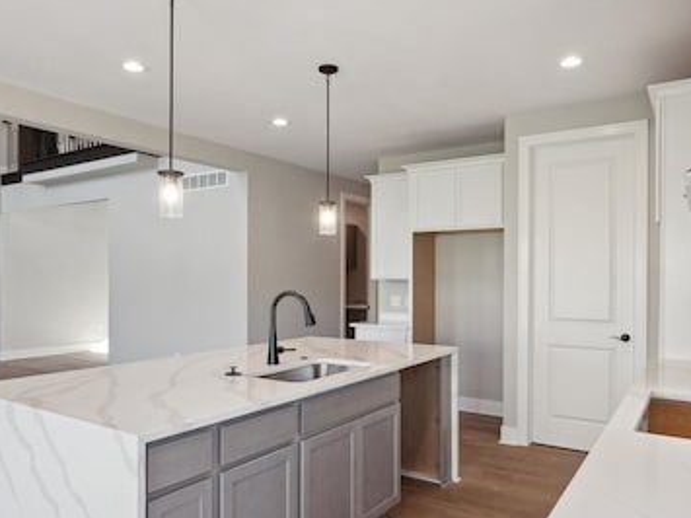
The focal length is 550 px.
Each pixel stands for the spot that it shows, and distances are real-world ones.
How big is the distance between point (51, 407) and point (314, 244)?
4.97m

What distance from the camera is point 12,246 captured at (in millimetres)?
8967

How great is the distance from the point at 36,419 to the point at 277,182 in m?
4.68

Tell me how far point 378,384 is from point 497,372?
287 cm

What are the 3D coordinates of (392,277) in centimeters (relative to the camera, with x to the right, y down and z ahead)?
(47, 19, 549)

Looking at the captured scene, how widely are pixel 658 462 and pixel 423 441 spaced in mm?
2393

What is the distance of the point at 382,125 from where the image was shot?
483cm

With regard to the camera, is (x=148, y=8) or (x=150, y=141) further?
(x=150, y=141)

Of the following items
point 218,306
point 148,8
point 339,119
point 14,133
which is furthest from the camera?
point 14,133

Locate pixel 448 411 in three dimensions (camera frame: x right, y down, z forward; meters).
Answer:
(0.67, 1.00, 3.55)

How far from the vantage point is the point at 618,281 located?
400 centimetres

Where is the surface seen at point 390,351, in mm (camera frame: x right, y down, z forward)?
(277, 574, 3382)

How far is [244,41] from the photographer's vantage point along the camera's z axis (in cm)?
320

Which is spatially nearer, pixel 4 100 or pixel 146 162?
pixel 4 100

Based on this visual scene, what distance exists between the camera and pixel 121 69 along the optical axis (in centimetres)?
359

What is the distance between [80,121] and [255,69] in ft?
5.34

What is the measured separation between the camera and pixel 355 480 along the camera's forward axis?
262 centimetres

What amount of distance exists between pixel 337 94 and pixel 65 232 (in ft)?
24.3

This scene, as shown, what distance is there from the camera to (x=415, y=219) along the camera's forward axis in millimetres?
5135

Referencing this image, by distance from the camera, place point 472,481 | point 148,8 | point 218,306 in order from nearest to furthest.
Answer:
1. point 148,8
2. point 472,481
3. point 218,306

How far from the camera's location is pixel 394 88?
391cm

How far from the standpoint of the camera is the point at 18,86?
12.7 feet

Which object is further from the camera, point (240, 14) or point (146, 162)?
point (146, 162)
